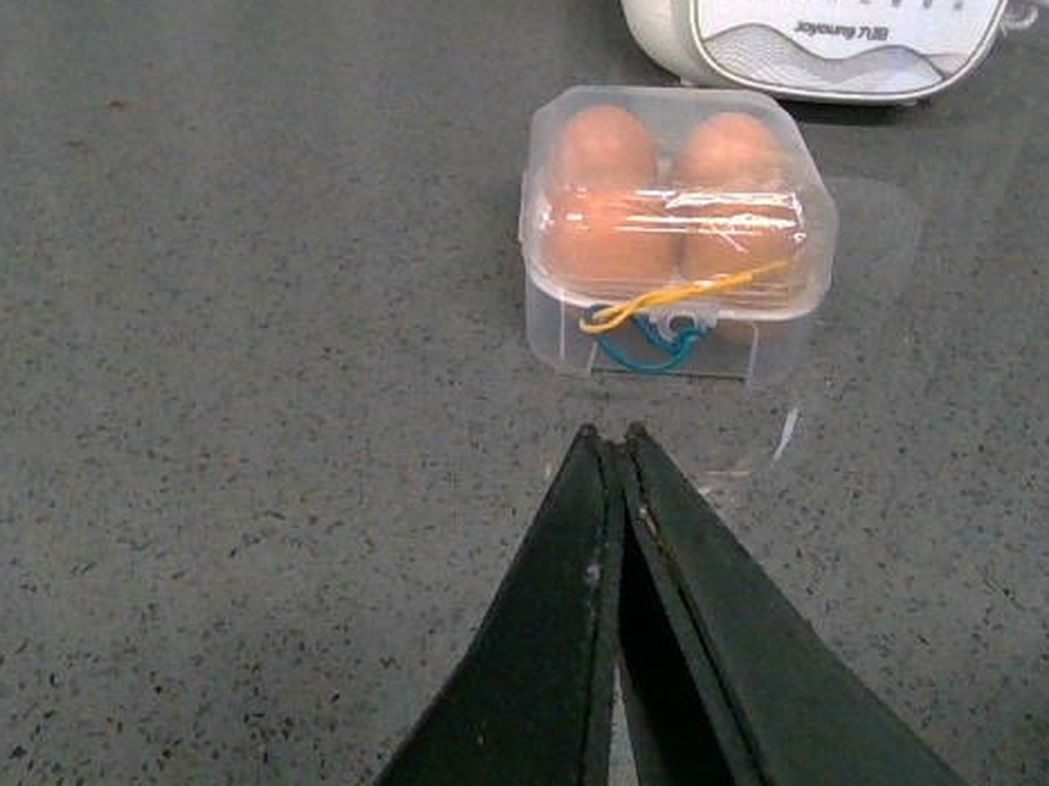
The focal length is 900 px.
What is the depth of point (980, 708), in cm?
20.8
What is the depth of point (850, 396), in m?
0.297
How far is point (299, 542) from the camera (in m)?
0.237
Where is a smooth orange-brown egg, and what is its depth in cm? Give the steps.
Pixel: (605, 153)
Edges: (554, 154), (655, 144)
Apparent size = √((655 − 554)² + (154 − 144)²) = 101 px
Real size ≈ 3.7 cm
Distance = focal length × real size / apparent size = 900 × 3.7 / 101 = 33.0 cm
